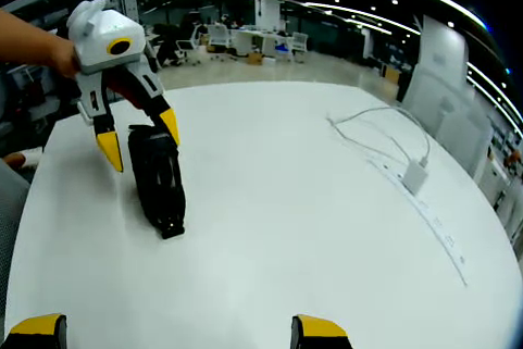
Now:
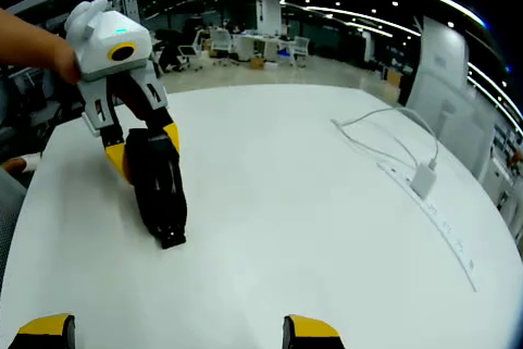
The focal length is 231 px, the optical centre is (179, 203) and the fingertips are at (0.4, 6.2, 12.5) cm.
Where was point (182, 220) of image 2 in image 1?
[181, 212]
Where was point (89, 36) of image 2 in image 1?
[90, 32]
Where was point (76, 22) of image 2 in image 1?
[78, 19]
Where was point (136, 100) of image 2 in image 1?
[133, 91]
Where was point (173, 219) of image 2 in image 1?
[172, 210]
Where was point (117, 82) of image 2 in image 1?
[113, 75]
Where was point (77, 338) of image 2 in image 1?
[69, 337]
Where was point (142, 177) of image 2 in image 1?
[145, 173]
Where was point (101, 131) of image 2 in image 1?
[94, 119]
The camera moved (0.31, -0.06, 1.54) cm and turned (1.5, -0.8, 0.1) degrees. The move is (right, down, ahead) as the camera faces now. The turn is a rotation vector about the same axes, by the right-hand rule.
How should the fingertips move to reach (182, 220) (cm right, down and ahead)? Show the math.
Match in image 1: (181, 212)
Lens distortion: small
Without the rotation = (181, 212) rotated by (-1.5, 0.8, -0.1) degrees = (184, 218)
Disparity in x = 184 - 182 = 2 px, too small to triangulate
Depth by eye ≈ 21.4 cm
Right of the camera = (x - centre x) · depth / focal length = (182 - 179) · 21.4 / 231 = 0.3 cm
Down from the camera = (y - centre y) · depth / focal length = (220 - 203) · 21.4 / 231 = 1.6 cm
From the fingertips = (right, down, depth) - fingertips = (0.3, 1.6, 21.4) - (0.4, 6.2, 12.5) = (-0.1, -4.6, 8.9) cm
Is that point where the fingertips would close? no
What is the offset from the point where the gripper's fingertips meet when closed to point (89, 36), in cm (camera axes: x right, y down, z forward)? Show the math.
Match in image 1: (90, 32)
Lens distortion: too large to triangulate
Depth by eye ≈ 16.5 cm
Right of the camera ≈ -8.6 cm
Down from the camera ≈ -15.9 cm
From the fingertips = (right, down, depth) - fingertips = (-8.6, -15.9, 16.5) - (0.4, 6.2, 12.5) = (-9.0, -22.1, 4.0) cm
Is that point where the fingertips would close? no
